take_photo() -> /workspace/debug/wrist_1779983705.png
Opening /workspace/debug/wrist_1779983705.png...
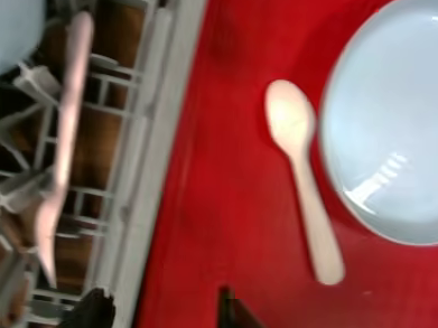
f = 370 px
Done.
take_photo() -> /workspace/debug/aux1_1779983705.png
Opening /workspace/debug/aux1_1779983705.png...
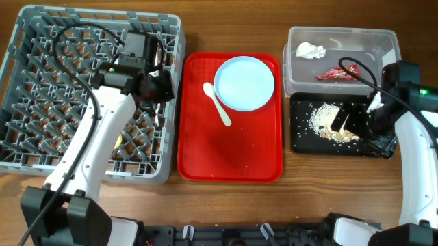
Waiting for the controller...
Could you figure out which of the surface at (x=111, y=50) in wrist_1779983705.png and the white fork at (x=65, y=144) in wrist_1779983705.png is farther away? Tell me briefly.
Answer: The surface at (x=111, y=50) in wrist_1779983705.png.
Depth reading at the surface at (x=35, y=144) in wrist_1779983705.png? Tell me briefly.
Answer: Somewhere near 21.4 cm.
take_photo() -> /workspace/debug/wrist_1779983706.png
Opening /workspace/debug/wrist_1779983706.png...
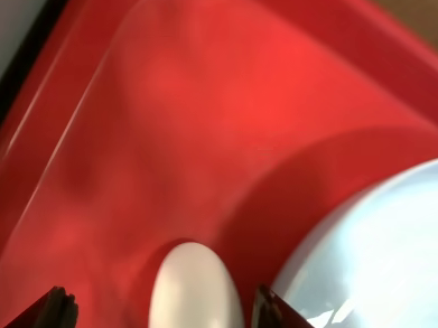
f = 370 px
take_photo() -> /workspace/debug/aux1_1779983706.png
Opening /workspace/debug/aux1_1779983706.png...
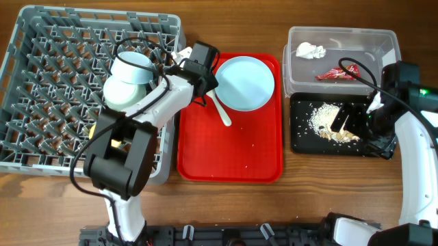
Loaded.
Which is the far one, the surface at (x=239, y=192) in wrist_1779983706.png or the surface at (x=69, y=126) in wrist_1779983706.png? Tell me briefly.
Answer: The more distant is the surface at (x=239, y=192) in wrist_1779983706.png.
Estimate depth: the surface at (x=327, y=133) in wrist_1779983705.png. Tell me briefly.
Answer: Roughly 28.0 cm.
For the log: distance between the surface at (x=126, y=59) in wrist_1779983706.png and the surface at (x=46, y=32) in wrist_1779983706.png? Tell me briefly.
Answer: Estimated: 2.7 cm.
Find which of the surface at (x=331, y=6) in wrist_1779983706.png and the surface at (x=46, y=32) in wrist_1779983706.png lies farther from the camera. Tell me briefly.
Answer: The surface at (x=331, y=6) in wrist_1779983706.png is further away.
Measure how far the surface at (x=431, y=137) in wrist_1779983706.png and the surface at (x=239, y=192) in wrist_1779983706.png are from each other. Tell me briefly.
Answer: ~9.3 cm
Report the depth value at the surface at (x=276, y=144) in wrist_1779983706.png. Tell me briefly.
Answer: It's about 14.4 cm away.
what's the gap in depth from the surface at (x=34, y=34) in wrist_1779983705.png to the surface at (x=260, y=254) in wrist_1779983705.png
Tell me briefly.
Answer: 11.9 cm more distance.
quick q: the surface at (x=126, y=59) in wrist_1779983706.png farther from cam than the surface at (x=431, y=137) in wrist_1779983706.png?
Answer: No.
